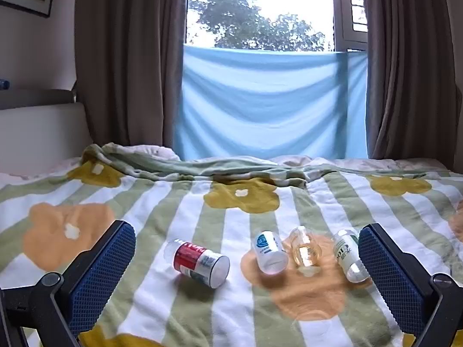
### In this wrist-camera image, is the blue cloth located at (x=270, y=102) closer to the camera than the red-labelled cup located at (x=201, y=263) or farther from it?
farther

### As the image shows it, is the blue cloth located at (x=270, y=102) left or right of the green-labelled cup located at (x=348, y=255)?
left

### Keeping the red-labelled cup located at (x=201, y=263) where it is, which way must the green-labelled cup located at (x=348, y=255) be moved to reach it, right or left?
left

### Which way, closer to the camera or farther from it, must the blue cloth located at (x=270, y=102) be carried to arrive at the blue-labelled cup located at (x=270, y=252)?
closer

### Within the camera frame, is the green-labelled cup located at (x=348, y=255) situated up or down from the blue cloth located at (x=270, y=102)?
down

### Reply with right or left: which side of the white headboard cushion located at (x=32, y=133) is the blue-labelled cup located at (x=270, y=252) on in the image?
right

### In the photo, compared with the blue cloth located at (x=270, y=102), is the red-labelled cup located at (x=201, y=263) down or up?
down

